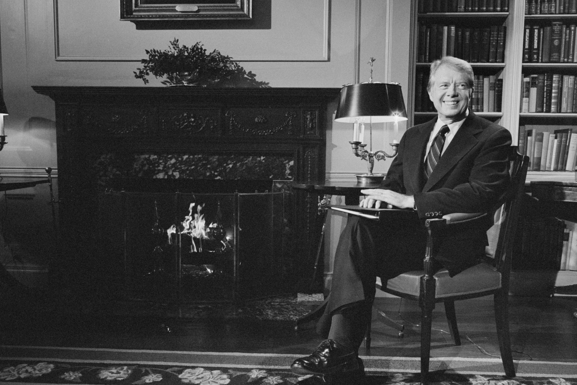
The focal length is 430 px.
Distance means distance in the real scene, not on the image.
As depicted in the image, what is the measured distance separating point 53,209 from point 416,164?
222 centimetres

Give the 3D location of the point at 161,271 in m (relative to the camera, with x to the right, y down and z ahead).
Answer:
(-0.80, 0.50, 2.68)

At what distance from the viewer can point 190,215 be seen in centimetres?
263

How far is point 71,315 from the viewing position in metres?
2.31

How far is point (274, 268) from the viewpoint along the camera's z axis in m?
2.68

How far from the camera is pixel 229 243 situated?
107 inches

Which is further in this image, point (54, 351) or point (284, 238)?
point (284, 238)

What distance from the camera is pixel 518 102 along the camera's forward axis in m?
2.77

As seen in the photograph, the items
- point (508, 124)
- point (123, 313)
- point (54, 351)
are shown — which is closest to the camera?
point (54, 351)

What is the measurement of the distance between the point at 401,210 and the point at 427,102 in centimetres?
158

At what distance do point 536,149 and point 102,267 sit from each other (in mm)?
2929

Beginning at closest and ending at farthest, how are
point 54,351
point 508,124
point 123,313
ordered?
1. point 54,351
2. point 123,313
3. point 508,124

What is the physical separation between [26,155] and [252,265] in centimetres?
168

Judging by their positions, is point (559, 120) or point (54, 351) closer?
point (54, 351)

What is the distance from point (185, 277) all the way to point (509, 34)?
2634mm

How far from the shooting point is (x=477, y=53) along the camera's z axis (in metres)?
2.82

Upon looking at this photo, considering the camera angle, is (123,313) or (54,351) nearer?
(54,351)

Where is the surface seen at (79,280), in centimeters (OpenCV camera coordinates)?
(-134, 56, 275)

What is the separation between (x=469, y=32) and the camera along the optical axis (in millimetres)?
2789

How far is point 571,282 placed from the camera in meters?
2.80

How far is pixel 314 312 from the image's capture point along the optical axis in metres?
2.15

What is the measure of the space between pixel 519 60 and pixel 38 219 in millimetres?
3332

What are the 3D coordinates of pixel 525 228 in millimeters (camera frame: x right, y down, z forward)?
(1551, 238, 2789)
